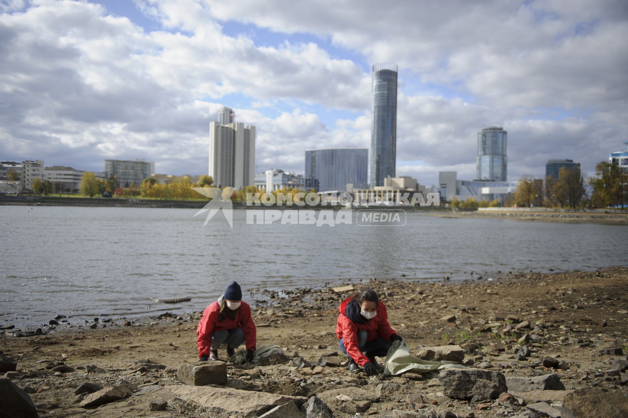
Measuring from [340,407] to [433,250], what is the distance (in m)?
29.3

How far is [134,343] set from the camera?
8.77 meters

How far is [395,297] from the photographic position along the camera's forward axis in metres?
14.2

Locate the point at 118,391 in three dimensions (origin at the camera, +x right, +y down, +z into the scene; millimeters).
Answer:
(-2281, 2130, 4625)

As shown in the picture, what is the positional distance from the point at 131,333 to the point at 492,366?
8.20 m

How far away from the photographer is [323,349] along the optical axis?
8.07m

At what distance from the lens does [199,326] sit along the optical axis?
6.59 metres

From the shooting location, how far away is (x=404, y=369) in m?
5.76

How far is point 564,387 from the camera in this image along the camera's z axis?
5129mm

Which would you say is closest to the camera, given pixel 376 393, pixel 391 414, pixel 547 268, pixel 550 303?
pixel 391 414

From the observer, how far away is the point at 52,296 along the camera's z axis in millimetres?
13531

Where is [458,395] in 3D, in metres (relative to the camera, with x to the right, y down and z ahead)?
(1.76, 2.27, 4.81)

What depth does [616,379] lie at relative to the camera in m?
5.48

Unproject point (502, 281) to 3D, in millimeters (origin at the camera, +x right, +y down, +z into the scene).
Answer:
(8751, 3355, 18359)

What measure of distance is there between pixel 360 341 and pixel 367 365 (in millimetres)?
489

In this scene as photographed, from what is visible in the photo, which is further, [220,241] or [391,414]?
[220,241]

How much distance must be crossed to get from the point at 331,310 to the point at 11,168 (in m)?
22.2

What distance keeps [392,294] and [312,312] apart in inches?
150

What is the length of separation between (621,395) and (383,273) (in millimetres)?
17123

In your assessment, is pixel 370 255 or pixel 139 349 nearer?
pixel 139 349

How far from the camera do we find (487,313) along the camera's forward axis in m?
11.6

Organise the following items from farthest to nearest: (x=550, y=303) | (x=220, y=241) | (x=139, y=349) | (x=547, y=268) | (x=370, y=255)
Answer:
(x=220, y=241) > (x=370, y=255) > (x=547, y=268) > (x=550, y=303) > (x=139, y=349)

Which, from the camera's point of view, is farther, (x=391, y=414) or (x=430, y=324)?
(x=430, y=324)
